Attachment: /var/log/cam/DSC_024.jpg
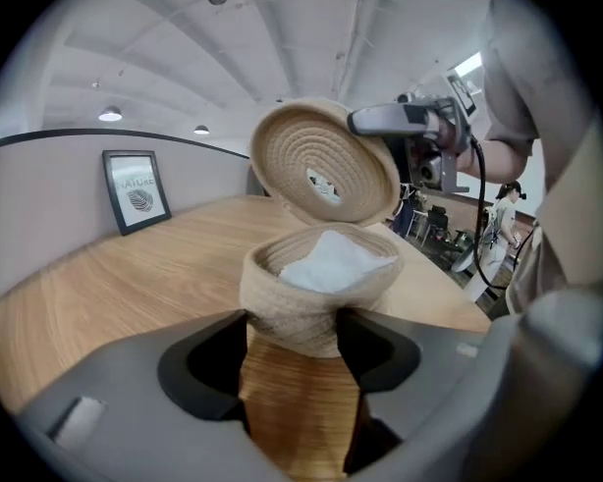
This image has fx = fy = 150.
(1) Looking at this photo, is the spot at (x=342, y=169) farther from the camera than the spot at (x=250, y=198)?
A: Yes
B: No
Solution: B
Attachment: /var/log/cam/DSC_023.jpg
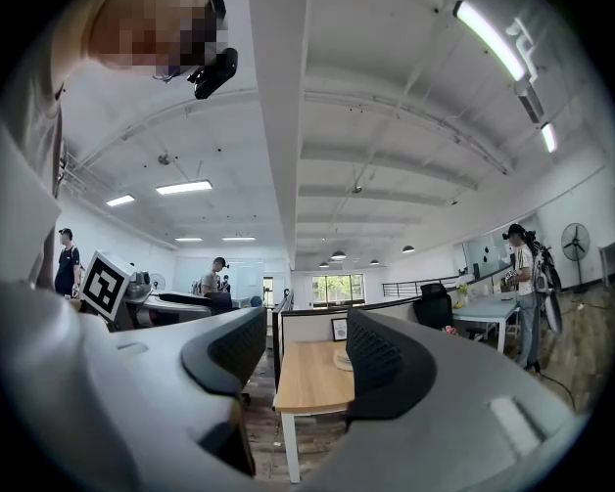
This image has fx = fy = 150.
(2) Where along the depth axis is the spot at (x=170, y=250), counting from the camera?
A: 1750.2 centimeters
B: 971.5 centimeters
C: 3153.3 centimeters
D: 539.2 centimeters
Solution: D
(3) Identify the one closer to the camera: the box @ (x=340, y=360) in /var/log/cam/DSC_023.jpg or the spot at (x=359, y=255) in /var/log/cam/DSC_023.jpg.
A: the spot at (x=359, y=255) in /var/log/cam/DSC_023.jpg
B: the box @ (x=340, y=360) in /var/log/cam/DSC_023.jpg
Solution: B
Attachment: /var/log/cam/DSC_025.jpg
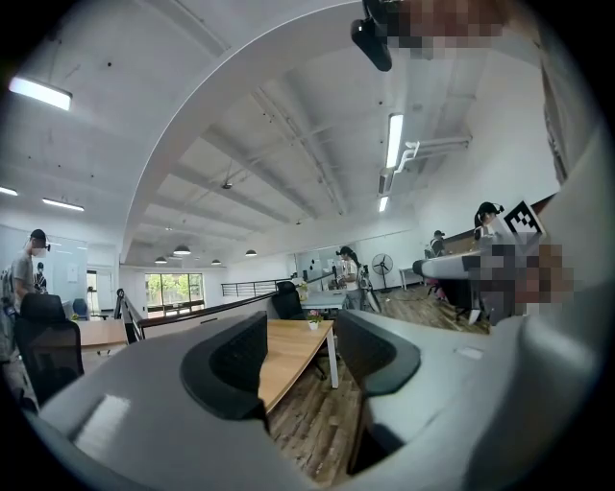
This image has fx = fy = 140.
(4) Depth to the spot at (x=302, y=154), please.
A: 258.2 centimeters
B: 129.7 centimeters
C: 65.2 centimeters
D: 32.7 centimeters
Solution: A
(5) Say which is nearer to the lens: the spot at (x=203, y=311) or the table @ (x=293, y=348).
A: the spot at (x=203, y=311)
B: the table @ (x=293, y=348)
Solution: B
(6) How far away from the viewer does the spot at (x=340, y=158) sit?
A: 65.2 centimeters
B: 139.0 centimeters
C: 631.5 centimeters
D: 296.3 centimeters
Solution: D
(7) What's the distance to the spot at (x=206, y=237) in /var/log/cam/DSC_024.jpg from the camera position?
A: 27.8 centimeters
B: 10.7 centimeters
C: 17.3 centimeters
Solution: A
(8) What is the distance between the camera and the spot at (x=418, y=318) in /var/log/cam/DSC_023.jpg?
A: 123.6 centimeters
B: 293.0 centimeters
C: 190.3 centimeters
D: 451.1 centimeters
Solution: A
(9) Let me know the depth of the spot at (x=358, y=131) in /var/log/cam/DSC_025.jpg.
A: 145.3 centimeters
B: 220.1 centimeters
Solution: B
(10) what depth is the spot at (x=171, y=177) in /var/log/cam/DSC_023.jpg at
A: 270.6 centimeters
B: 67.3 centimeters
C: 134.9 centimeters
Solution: A
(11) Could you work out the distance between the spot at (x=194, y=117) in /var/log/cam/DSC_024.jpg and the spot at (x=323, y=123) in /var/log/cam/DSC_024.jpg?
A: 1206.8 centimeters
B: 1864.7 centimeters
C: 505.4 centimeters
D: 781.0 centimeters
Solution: D
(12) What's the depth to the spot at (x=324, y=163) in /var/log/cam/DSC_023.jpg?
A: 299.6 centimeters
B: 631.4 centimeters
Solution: A
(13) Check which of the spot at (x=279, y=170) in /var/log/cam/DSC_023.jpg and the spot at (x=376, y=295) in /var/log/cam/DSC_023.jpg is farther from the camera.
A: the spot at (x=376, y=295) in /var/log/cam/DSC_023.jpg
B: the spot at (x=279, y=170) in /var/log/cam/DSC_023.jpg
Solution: A
